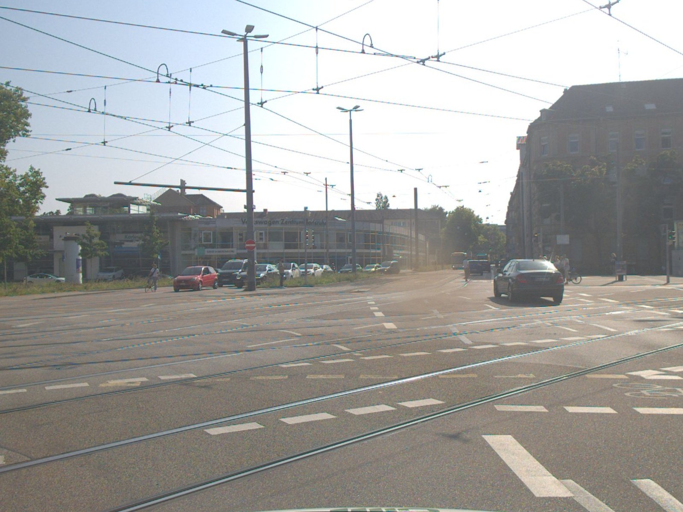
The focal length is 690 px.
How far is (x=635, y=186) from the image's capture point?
62663 mm

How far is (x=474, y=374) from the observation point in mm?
8922

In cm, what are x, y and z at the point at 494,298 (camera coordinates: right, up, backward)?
(570, -149, -2554)

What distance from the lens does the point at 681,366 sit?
925 centimetres

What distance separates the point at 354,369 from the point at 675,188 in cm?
6553

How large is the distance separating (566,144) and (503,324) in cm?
6266

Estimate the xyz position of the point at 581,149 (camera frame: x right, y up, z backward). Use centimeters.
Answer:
(2544, 1082, -7285)

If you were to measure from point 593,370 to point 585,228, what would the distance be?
6753 cm

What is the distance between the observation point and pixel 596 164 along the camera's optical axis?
65.0 m

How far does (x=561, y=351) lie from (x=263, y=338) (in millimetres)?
5939

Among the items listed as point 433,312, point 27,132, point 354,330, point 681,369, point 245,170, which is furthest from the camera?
point 27,132

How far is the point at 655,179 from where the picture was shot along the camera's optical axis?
213 ft

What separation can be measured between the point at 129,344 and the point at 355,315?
7604mm

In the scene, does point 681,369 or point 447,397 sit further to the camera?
point 681,369

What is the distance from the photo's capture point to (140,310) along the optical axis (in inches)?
958

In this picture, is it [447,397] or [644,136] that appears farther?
[644,136]

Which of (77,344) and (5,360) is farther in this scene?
(77,344)

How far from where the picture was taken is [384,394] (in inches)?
303

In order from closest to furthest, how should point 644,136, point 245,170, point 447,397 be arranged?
1. point 447,397
2. point 245,170
3. point 644,136

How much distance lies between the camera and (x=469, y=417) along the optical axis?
6.51m

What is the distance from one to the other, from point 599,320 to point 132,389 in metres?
11.8

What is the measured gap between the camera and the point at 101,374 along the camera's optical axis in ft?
31.4

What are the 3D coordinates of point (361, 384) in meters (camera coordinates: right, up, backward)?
(0.24, -1.47, -8.30)
